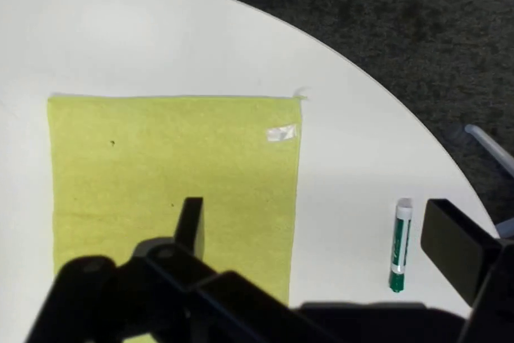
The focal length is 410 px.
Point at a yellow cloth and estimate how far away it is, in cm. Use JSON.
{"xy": [179, 165], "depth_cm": 53.1}
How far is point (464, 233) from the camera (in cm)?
13.1
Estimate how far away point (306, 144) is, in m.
0.529
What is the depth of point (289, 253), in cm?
55.7
